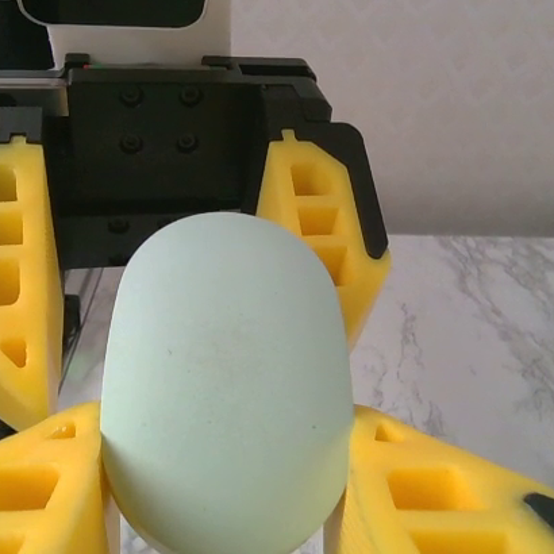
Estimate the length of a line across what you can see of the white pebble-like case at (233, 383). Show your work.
Real size ~ 3.9 cm
Endpoints: (104, 383), (350, 383)
Size in the image = 350 - 104 = 246 px
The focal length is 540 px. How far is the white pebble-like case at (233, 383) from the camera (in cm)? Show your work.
Distance from the camera = focal length * real size / size in the image = 540 * 3.9 / 246 = 8.6 cm
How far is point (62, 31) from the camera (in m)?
0.142
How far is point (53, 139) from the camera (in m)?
0.145
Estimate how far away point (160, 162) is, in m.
0.156
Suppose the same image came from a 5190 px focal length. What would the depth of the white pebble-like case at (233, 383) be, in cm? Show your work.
Distance from the camera = focal length * real size / size in the image = 5190 * 3.9 / 246 = 82.3 cm
